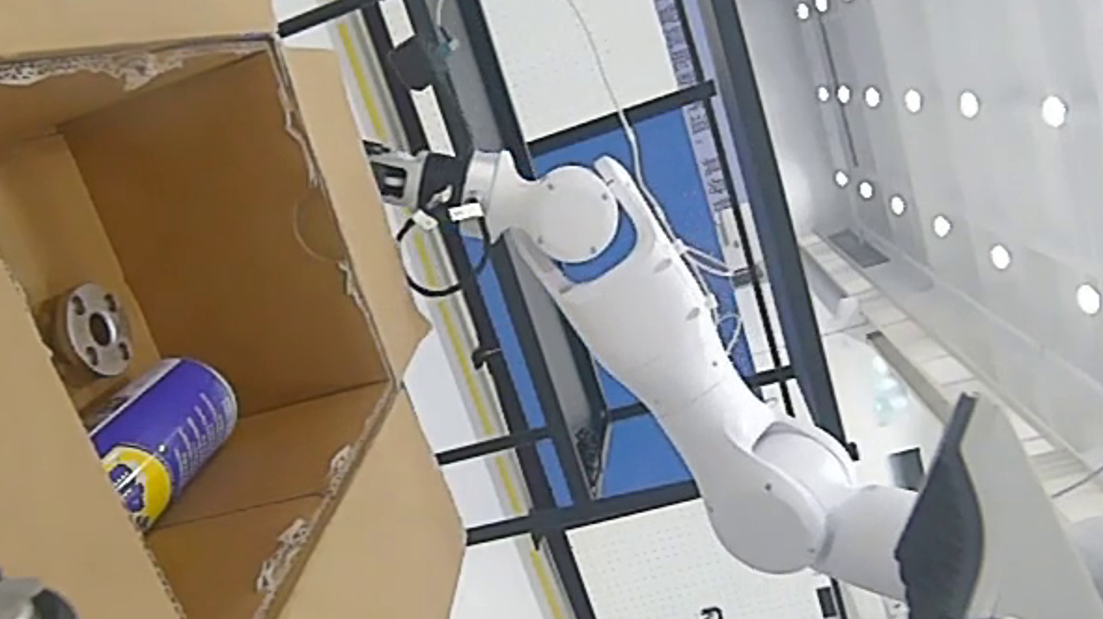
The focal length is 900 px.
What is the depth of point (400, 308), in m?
0.66
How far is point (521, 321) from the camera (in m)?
1.15
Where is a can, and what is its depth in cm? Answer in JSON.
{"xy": [168, 424], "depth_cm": 48.8}
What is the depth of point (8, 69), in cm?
29.7
